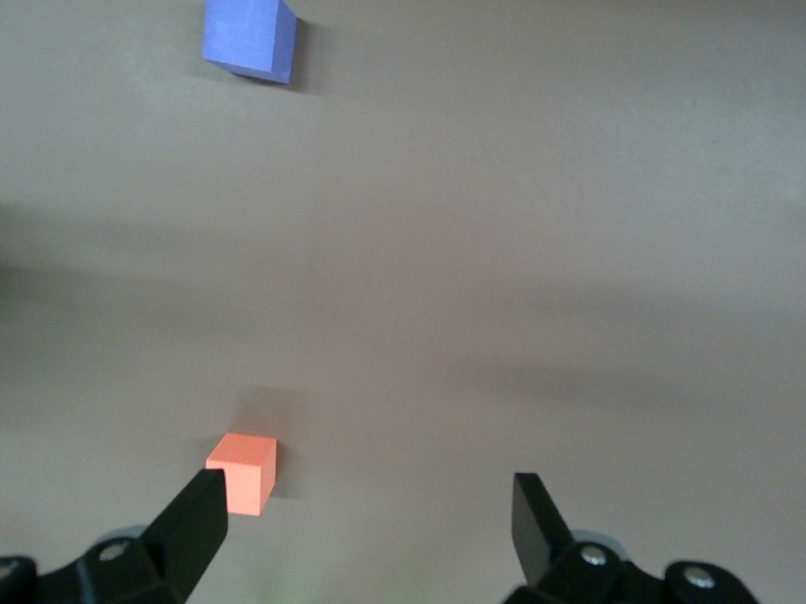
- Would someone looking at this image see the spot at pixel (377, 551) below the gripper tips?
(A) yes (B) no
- A
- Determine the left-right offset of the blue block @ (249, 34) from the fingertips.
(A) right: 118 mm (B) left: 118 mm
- B
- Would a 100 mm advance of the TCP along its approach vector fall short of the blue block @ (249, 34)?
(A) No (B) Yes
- B
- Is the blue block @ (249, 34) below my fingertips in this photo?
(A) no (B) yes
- A
